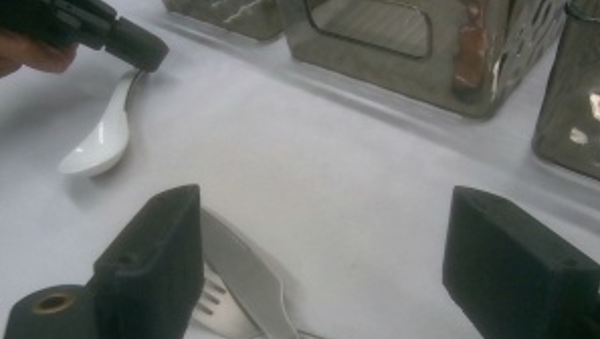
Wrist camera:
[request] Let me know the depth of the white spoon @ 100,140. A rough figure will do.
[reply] ~29 cm
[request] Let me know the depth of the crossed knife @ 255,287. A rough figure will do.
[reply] ~20 cm
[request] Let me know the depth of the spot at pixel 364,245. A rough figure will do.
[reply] ~21 cm
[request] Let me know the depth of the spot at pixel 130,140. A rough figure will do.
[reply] ~30 cm
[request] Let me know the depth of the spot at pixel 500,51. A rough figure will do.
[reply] ~21 cm
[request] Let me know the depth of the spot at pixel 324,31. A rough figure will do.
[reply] ~28 cm
